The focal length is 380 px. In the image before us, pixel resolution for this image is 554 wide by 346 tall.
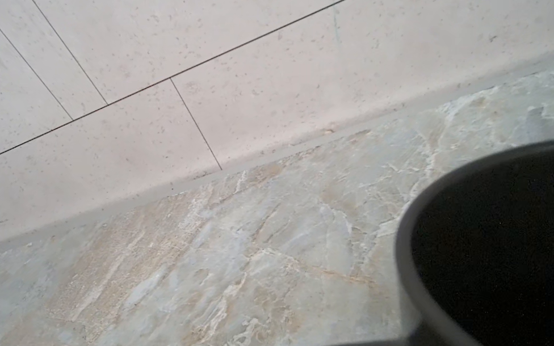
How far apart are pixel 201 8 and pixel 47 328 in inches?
9.43

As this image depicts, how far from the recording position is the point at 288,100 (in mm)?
311

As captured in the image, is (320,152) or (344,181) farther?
(320,152)

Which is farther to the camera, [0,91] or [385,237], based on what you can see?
[0,91]

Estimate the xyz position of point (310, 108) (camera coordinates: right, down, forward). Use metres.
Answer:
(0.025, -0.046, 0.315)

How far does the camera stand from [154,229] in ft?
0.959

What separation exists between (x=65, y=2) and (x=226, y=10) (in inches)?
4.40

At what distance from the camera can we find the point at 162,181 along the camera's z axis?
36.1 centimetres

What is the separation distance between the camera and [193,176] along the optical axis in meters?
0.356

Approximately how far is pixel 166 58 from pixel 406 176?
189 millimetres

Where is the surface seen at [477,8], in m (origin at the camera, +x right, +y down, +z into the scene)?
(0.130, -0.099, 0.270)

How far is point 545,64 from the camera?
10.55 inches

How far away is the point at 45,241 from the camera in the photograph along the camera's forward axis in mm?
345

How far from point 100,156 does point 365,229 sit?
0.253 metres

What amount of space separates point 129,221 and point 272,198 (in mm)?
132

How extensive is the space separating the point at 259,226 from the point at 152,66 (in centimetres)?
14.4

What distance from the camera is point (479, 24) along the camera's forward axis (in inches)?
10.85

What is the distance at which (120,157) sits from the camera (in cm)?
34.5

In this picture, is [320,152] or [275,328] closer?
[275,328]

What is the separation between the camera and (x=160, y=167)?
1.153ft

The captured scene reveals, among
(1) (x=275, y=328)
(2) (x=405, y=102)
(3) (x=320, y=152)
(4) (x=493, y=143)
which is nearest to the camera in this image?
(1) (x=275, y=328)

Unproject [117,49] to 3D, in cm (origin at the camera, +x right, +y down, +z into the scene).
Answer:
(-12.1, -8.4, 28.7)

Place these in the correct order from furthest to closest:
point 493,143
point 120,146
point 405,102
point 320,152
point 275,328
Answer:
point 120,146
point 405,102
point 320,152
point 493,143
point 275,328
